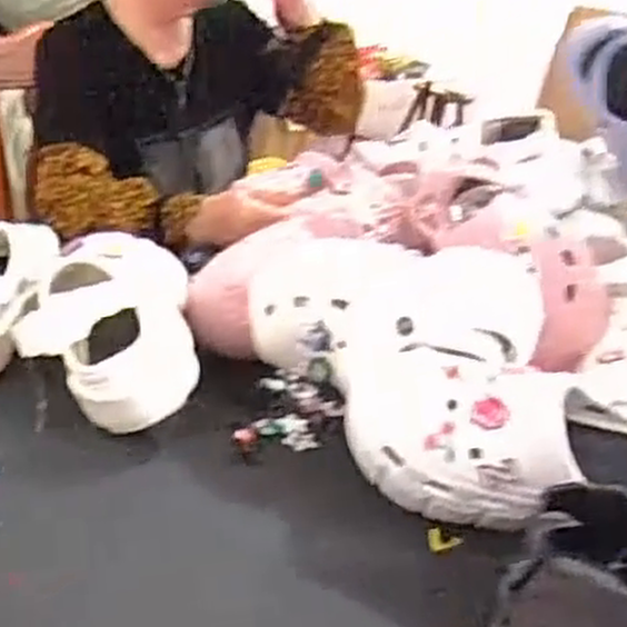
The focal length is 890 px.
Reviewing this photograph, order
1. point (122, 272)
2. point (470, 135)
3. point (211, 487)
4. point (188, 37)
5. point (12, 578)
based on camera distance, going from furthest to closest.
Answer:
point (470, 135), point (188, 37), point (122, 272), point (211, 487), point (12, 578)

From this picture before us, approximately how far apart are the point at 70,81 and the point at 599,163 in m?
0.711

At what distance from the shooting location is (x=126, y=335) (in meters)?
0.692

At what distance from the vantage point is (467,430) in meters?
0.624

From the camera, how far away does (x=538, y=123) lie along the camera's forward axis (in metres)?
1.256

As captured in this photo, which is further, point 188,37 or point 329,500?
point 188,37

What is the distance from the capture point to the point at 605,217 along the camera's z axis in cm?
110.3

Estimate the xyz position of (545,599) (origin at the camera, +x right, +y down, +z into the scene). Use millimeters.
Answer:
(119, 149, 467)

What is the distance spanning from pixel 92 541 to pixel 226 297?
11.43 inches

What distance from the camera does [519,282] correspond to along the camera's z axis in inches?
28.80

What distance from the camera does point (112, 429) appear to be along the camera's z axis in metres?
0.689

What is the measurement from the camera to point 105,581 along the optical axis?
1.851 feet

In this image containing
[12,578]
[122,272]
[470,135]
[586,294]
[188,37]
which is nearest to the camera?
[12,578]

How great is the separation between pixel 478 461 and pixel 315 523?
0.126m

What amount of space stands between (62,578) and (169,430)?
19.2cm

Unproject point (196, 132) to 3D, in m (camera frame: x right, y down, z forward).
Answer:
(-0.178, -0.270, 1.347)

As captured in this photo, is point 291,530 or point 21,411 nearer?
point 291,530

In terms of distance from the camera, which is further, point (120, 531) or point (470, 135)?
point (470, 135)

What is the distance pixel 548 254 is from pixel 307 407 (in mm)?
253

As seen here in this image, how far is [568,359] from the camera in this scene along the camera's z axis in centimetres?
79.8

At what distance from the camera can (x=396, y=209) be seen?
1134mm

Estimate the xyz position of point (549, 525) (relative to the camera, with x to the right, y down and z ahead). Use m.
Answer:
(0.147, 0.134, 0.572)

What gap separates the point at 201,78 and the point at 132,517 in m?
0.863
